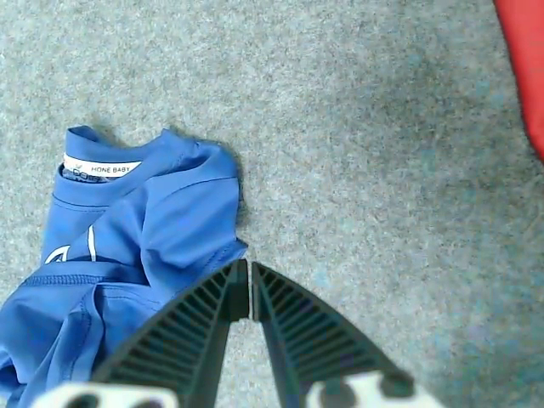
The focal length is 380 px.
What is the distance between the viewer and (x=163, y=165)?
28.4 centimetres

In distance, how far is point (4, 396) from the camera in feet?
0.86

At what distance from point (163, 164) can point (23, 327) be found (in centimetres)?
14.8

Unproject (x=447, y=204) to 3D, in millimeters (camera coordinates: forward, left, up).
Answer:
(248, -114, 0)

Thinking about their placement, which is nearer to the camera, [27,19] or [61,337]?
[61,337]

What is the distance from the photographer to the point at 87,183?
0.29m

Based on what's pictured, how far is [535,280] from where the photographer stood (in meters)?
0.24

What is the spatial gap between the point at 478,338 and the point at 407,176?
0.11m

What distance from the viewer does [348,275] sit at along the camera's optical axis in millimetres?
263

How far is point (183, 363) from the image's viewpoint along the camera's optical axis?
8.6 centimetres

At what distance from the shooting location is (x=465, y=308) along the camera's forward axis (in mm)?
246

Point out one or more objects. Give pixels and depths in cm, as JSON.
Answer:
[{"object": "red shirt", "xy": [523, 69], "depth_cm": 23.4}, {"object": "crumpled blue shirt", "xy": [119, 255], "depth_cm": 28.3}]

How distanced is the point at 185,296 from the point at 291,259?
0.17m

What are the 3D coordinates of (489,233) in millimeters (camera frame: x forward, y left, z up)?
(243, -138, -18)

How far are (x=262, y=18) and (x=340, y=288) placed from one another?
200 millimetres

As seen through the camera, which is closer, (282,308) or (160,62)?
(282,308)

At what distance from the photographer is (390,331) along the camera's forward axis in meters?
0.26

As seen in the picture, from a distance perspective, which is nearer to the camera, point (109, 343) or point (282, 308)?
point (282, 308)
